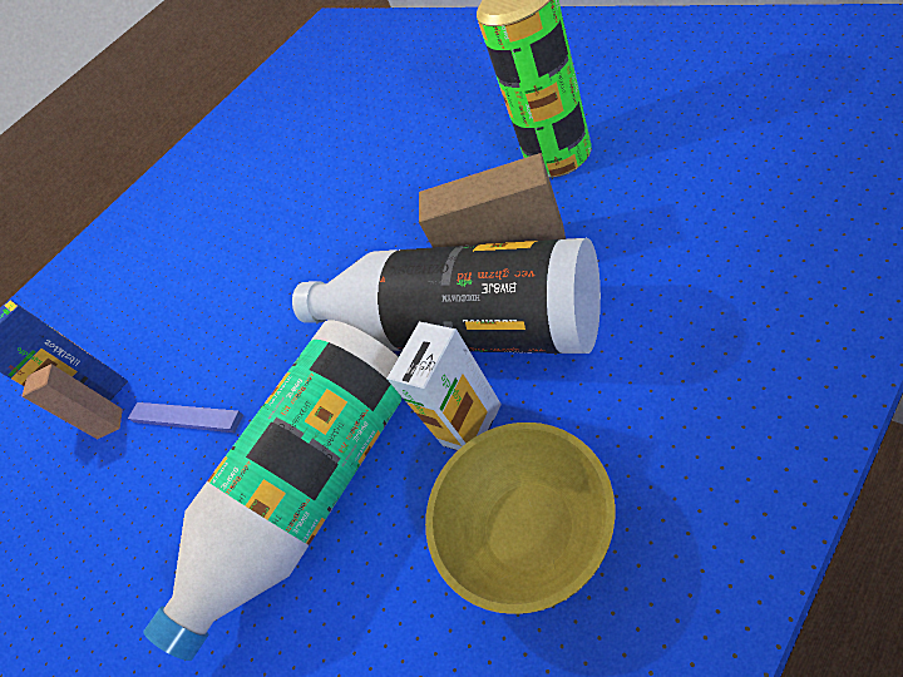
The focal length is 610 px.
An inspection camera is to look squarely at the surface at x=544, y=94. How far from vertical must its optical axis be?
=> approx. 90°
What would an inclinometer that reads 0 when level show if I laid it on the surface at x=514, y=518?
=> approx. 0°
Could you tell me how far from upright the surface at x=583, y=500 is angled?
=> approx. 50°
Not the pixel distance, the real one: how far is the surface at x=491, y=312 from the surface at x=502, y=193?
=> approx. 0.09 metres
